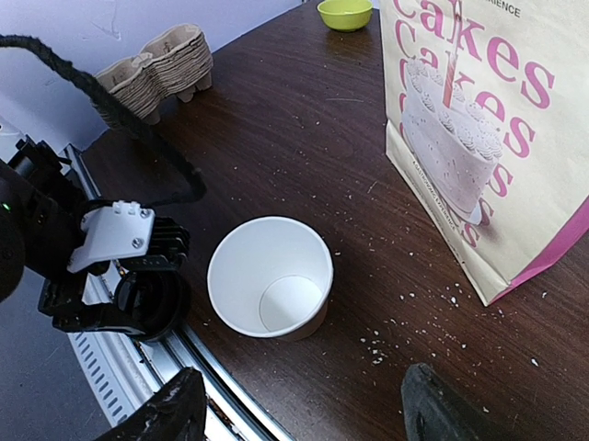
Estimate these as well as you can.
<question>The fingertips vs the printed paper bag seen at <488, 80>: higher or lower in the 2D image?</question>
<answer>The fingertips are lower in the 2D image.</answer>
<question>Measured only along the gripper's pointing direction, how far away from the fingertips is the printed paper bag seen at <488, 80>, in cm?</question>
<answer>Around 8.8 centimetres forward.</answer>
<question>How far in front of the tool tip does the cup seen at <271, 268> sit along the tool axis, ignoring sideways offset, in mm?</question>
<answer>The cup seen at <271, 268>: 173 millimetres.</answer>
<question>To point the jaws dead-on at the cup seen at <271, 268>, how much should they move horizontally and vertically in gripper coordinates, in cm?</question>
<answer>The alignment correction needed for the cup seen at <271, 268> in the gripper frame is 2.6 centimetres to the left and 6.4 centimetres down.</answer>
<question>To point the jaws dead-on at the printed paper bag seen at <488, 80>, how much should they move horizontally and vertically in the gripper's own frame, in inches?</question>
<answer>The gripper should go 3.9 inches to the right and 4.0 inches up.</answer>
